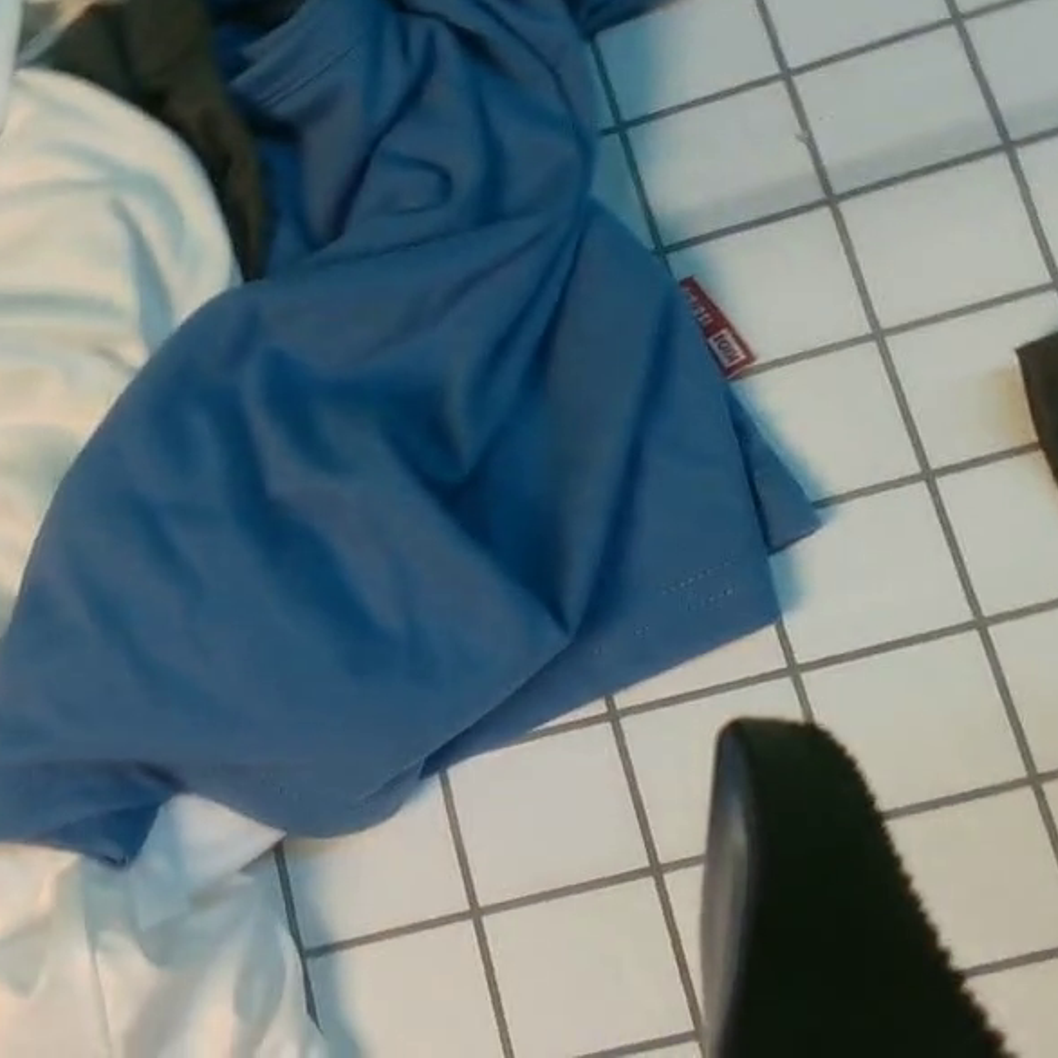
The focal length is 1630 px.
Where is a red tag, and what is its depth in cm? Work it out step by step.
Position in the image: (723, 338)
Edges: (696, 281), (742, 371)
Apparent size = sqrt((742 - 696)^2 + (371 - 281)^2) = 101 px
Physical size: about 2.8 cm
Distance = focal length * physical size / apparent size = 1630 * 2.8 / 101 = 45.2 cm
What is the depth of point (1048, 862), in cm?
39.4
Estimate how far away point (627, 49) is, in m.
0.465
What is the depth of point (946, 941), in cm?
39.5
